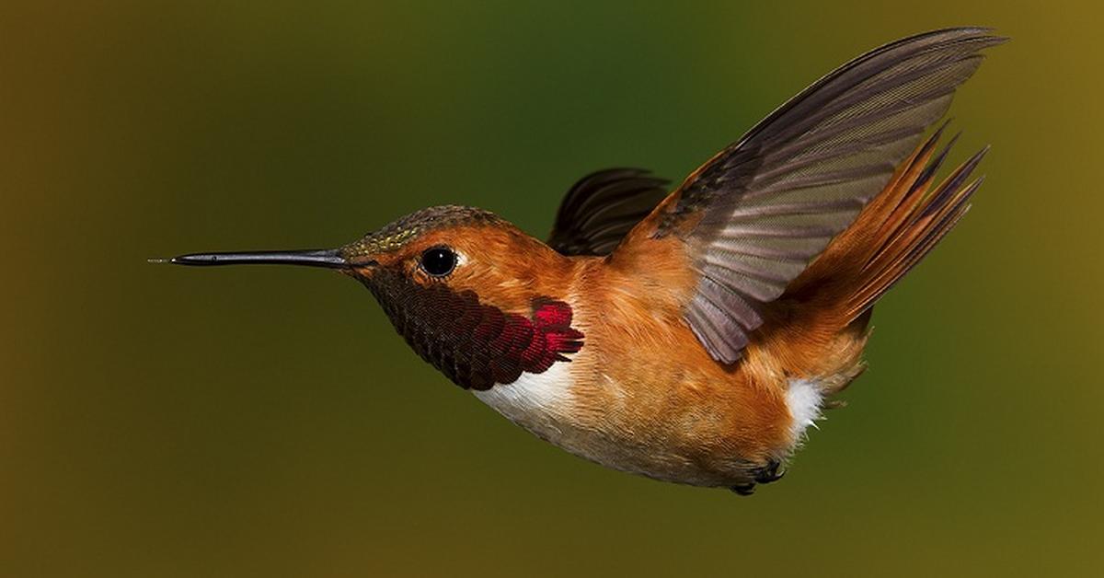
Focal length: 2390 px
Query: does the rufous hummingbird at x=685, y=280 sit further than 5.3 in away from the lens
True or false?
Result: true
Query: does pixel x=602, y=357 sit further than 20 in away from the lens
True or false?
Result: false
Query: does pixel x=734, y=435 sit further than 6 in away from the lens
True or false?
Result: true
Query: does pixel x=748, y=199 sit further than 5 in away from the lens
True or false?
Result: true
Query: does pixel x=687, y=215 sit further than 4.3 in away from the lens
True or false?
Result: true
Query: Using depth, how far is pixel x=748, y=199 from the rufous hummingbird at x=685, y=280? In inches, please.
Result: about 0.5 in
